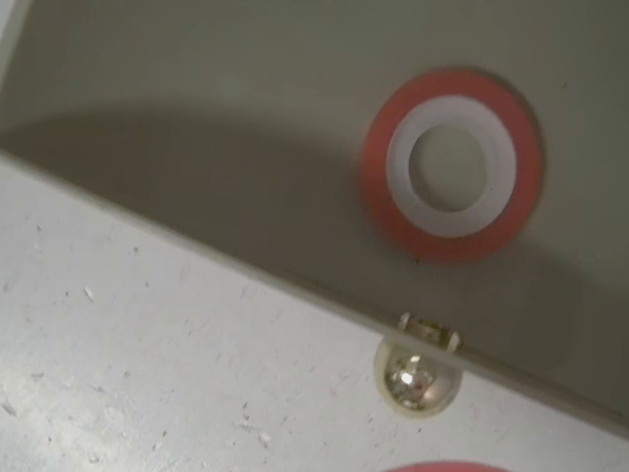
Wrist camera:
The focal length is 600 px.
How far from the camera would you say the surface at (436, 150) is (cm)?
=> 19.4 cm
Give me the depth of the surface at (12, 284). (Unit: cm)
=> 20.4 cm
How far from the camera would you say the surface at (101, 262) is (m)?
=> 0.205 m
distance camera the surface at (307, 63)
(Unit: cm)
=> 18.5 cm
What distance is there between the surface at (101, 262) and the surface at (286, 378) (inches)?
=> 3.0 in
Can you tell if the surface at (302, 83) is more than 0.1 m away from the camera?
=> yes
